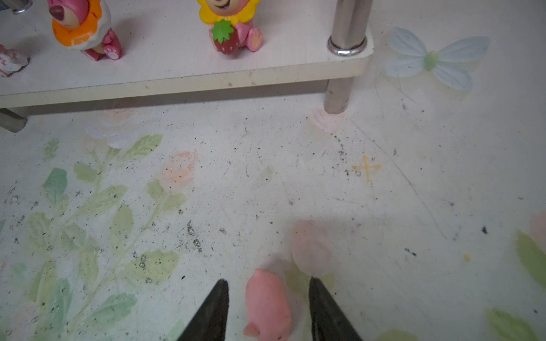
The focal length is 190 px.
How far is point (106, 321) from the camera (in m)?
0.168
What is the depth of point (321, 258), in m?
0.161
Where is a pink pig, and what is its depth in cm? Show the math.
Location: (268, 309)
Edges: (246, 304), (288, 306)
Span in pixels = √((288 − 246)² + (306 − 304)²) = 42 px
Physical span ≈ 3.0 cm
Distance from the camera = focal length × physical span ÷ span in pixels = 190 × 3.0 ÷ 42 = 13.6 cm
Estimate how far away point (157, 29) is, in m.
0.210
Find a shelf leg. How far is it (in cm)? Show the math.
Location: (340, 87)
Edges: (325, 91), (349, 97)
Span in pixels = √((349 − 325)² + (97 − 91)²) = 25 px
Physical span ≈ 2.4 cm
Distance from the camera = focal length × physical span ÷ span in pixels = 190 × 2.4 ÷ 25 = 18.2 cm
